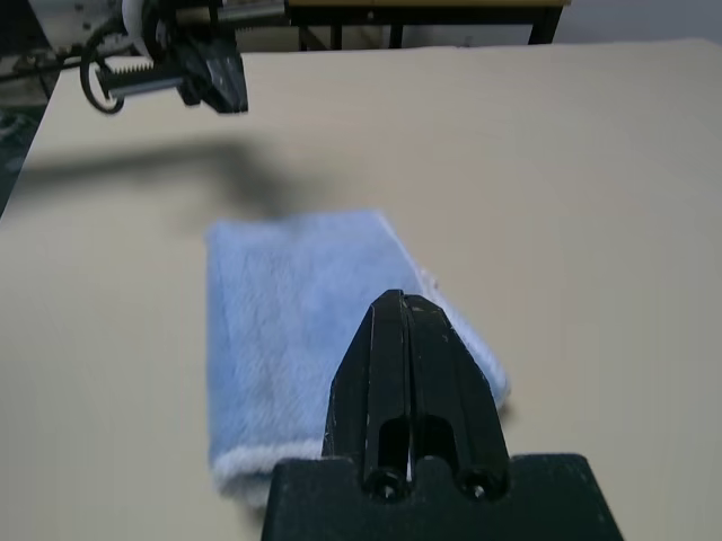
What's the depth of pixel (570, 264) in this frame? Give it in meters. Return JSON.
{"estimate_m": 0.343}
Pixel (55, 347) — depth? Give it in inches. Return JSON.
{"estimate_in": 9.3}
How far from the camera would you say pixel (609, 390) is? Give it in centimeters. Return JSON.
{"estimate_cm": 25.7}
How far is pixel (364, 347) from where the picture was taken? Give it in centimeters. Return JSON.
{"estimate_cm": 9.9}
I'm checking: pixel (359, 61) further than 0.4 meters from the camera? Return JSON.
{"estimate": true}
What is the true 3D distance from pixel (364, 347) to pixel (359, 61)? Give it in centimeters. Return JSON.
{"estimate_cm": 64.8}
